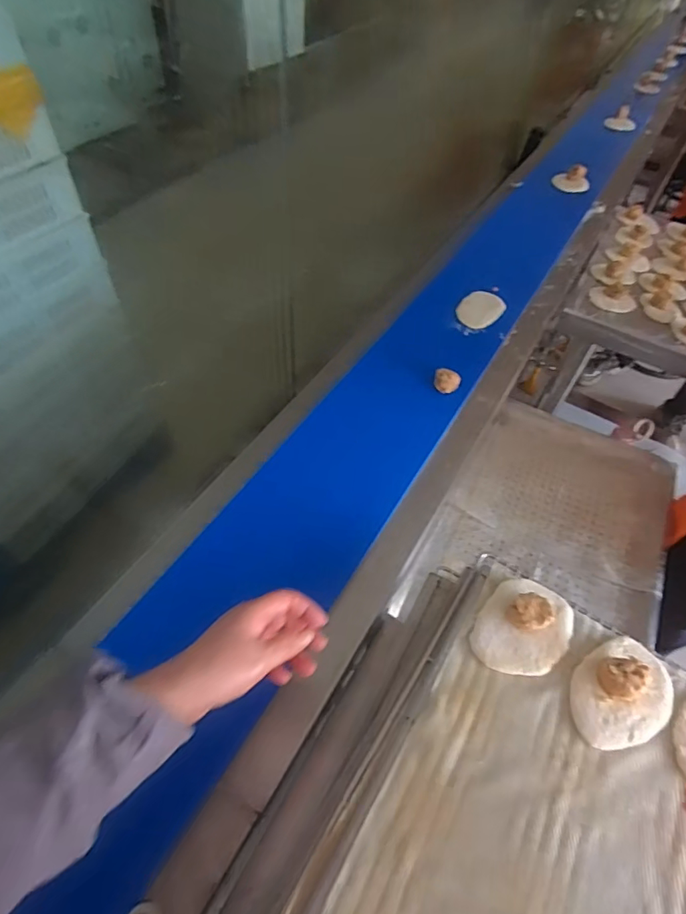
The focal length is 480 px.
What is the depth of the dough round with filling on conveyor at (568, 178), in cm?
134.5
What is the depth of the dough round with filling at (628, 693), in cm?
46.8
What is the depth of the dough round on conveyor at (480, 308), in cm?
96.8
